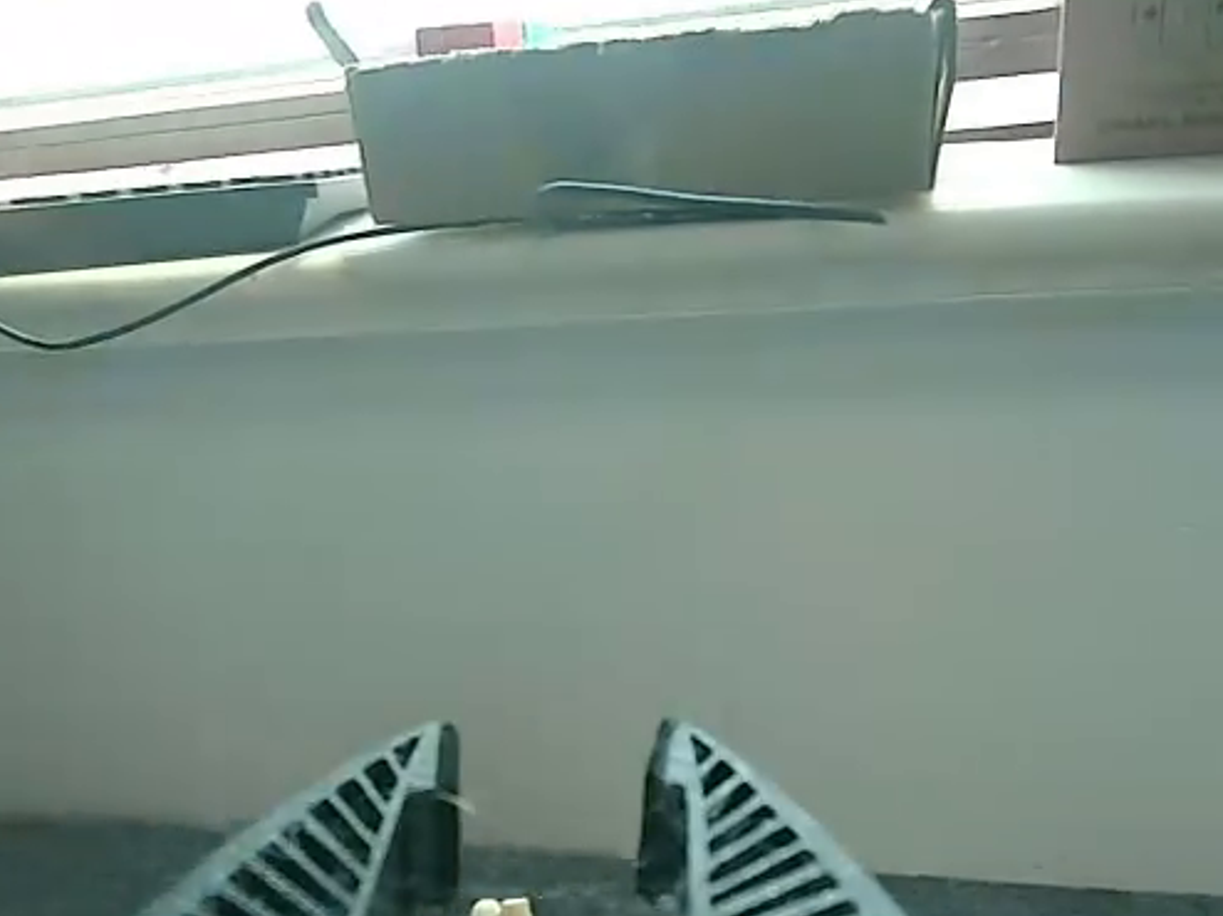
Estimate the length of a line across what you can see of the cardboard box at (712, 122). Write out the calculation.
True size ~ 17.8 cm
Edge pixels: (365, 162), (950, 95)
Size in pixels = sqrt((950 - 365)**2 + (162 - 95)**2) = 589 px
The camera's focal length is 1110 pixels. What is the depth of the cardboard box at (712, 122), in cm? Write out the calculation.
Distance from the camera = focal length * true size / size in pixels = 1110 * 17.8 / 589 = 33.5 cm
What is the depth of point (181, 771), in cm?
53.1
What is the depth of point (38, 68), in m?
0.811
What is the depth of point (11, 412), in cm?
46.7
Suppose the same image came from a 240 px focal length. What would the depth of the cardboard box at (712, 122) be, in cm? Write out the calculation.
Distance from the camera = focal length * true size / size in pixels = 240 * 17.8 / 589 = 7.3 cm
